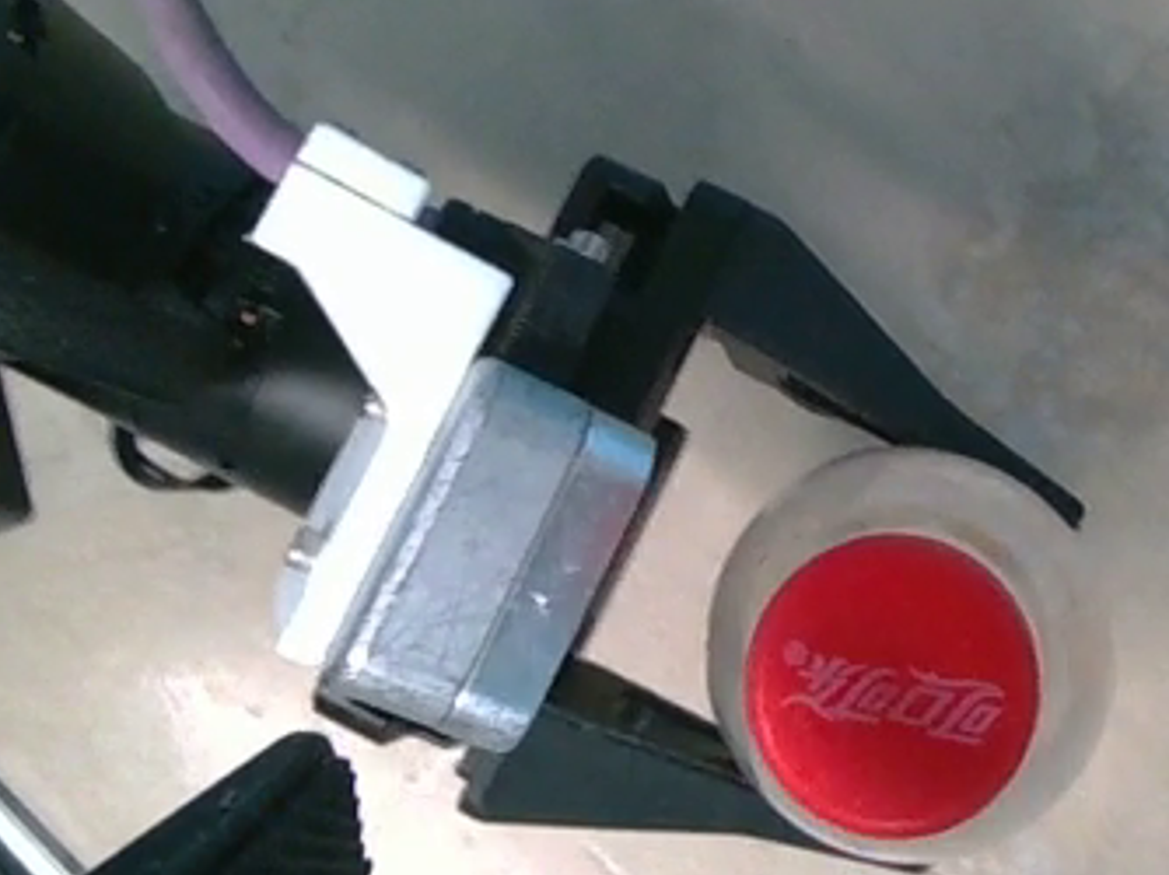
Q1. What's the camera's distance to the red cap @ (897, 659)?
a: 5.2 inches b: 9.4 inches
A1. a

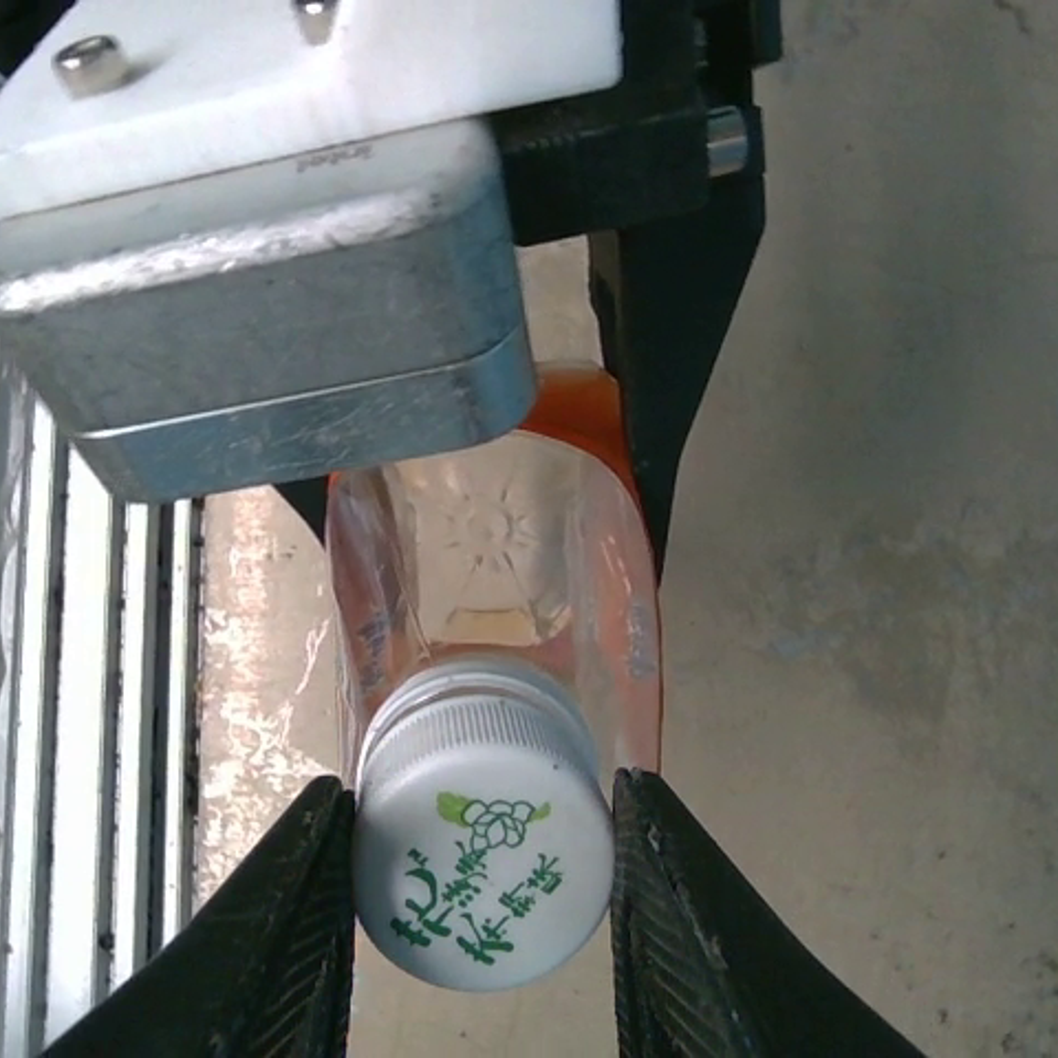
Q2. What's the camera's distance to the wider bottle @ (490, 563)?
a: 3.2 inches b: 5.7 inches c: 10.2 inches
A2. b

